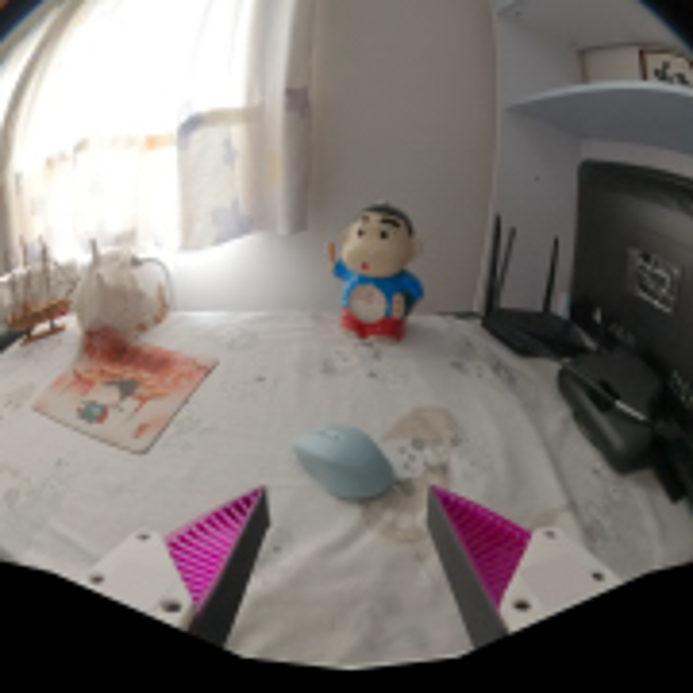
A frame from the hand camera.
Judging by depth only, is the spot at (429, 225) nearer to the viewer than the spot at (436, 352)?
Options: Yes | No
Answer:
No
Verify: the spot at (109, 533) has smaller depth from the camera than the spot at (352, 425).
Options: Yes | No
Answer:
Yes
Out of the spot at (128, 213) and the spot at (198, 352), which one is the farther away?
Options: the spot at (128, 213) | the spot at (198, 352)
Answer:
the spot at (128, 213)
